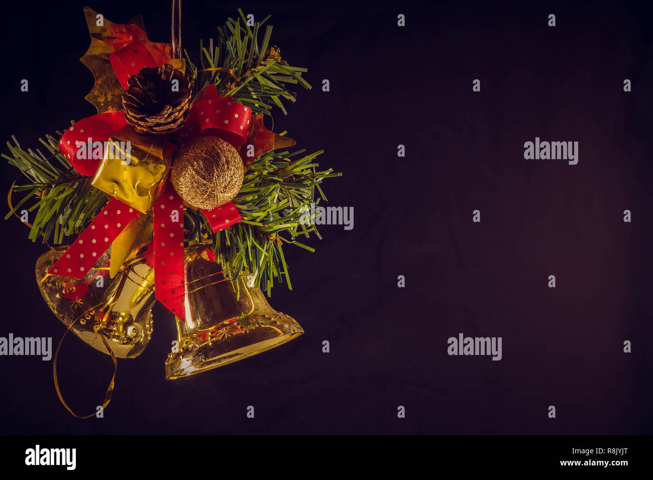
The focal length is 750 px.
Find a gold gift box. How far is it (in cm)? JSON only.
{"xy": [134, 168], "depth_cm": 33.2}
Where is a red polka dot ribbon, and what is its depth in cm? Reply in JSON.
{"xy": [169, 251], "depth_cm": 35.3}
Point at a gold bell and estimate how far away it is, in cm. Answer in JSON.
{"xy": [222, 321], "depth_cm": 37.9}
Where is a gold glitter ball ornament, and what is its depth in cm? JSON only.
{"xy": [207, 172], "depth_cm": 33.6}
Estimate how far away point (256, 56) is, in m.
0.37
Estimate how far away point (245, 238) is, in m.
0.37
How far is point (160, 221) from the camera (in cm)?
35.2
